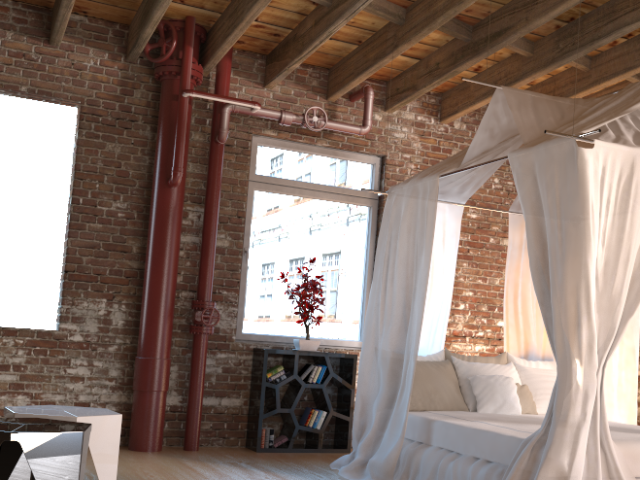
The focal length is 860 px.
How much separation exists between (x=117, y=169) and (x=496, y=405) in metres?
3.52

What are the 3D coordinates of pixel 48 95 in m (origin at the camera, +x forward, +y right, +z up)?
(6.87, -2.11, 1.11)

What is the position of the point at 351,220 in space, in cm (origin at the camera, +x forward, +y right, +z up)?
(787, 29, 18)

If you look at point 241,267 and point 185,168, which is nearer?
point 185,168

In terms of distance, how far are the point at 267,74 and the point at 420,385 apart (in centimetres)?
307

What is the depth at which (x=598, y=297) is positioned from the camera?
14.7 feet

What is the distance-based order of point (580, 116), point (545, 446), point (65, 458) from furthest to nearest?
point (580, 116)
point (545, 446)
point (65, 458)

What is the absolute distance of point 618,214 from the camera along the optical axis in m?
4.52

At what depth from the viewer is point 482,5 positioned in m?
6.31

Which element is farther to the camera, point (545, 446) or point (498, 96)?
point (498, 96)

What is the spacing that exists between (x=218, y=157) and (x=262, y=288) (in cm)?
120

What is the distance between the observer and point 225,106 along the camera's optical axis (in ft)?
23.0

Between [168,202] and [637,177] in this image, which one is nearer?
[637,177]

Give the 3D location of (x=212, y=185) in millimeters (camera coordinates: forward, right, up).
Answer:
(7050, -872, 441)

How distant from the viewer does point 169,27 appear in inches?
274

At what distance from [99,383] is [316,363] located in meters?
1.82

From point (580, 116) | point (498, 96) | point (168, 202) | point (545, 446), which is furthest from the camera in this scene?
point (168, 202)

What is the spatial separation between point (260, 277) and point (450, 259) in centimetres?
175

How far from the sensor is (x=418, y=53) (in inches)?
287

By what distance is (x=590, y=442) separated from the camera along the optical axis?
14.2 feet

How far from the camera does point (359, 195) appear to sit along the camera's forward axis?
7.90 metres

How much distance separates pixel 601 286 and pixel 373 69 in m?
3.13

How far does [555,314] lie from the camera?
4.46 m
